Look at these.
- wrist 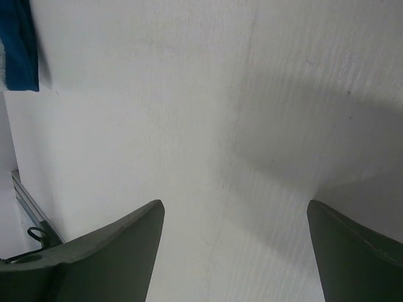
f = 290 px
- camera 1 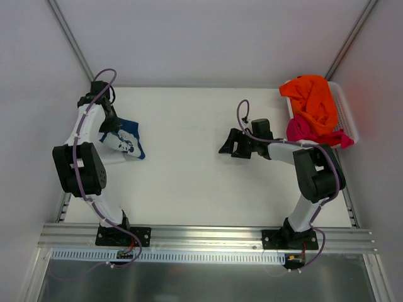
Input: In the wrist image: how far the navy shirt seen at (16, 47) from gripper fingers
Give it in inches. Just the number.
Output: 14.9
